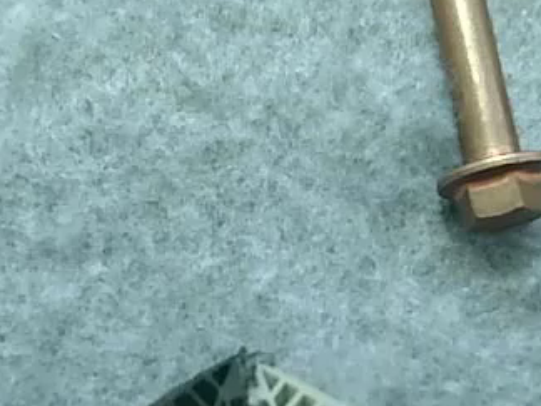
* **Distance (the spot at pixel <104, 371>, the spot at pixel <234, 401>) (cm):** 3.3
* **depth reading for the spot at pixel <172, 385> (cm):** 13.6
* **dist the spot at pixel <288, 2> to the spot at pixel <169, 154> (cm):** 3.7
